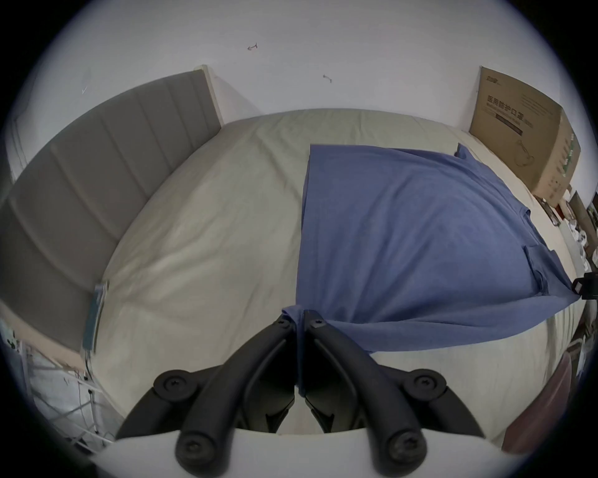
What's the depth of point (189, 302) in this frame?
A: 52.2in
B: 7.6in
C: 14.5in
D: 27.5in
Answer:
B: 7.6in
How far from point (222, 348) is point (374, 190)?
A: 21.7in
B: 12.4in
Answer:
B: 12.4in
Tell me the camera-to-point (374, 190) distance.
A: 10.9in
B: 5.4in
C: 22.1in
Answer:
A: 10.9in
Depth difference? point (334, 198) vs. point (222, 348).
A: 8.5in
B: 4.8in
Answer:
B: 4.8in
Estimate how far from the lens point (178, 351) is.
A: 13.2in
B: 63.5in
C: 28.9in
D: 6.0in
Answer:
D: 6.0in
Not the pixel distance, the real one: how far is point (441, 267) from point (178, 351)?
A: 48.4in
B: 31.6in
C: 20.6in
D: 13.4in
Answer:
D: 13.4in
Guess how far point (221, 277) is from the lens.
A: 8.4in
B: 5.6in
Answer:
A: 8.4in
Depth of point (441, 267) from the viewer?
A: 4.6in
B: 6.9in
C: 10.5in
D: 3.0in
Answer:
B: 6.9in
